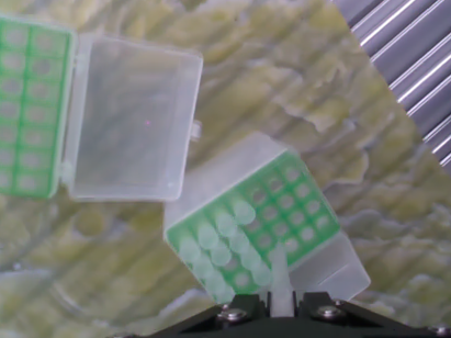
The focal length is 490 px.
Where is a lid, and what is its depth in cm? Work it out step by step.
Pixel: (123, 70)
Edge pixels: (70, 114), (190, 132)
Size in the image = √((190 − 70)² + (132 − 114)²) = 121 px
Physical size ≈ 9.6 cm
Distance from the camera = focal length × physical size ÷ size in the image = 490 × 9.6 ÷ 121 = 38.9 cm
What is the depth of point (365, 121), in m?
0.559
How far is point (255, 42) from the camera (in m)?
0.505
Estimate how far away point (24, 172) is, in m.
0.350
